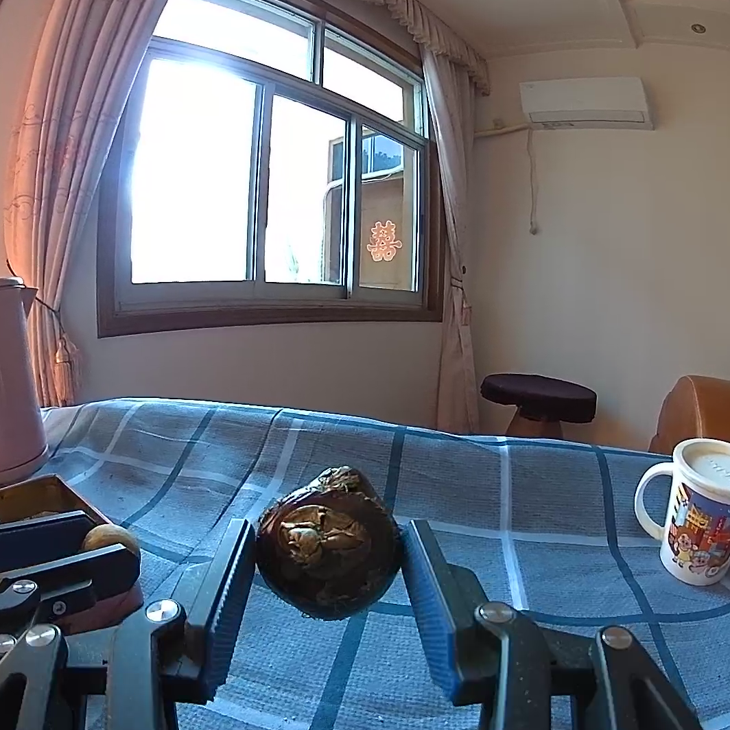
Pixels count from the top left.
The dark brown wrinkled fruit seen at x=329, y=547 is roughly 0.040 m across.
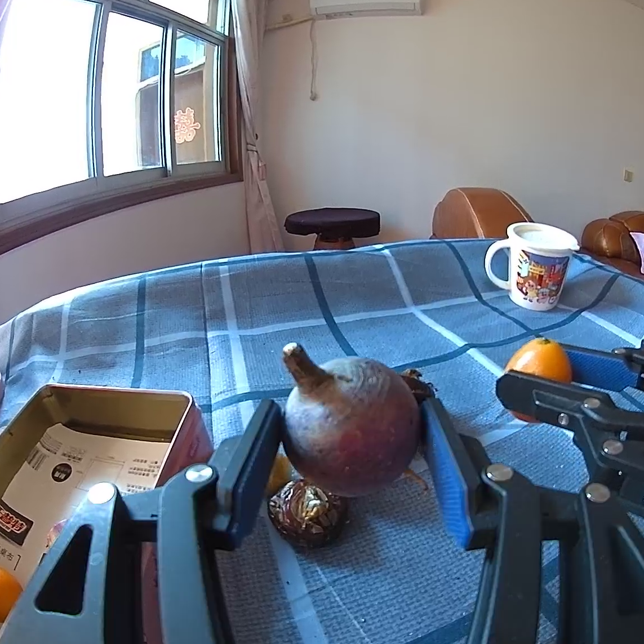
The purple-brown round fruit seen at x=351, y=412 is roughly 0.044 m across.
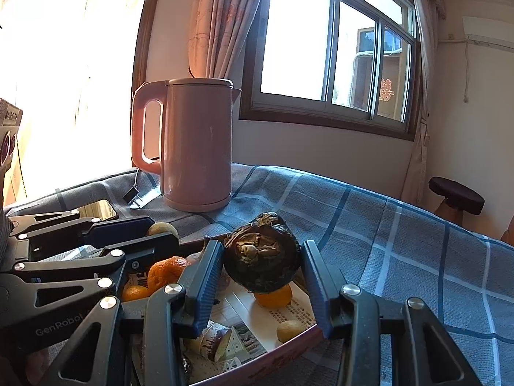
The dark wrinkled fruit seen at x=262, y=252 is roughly 0.040 m across.
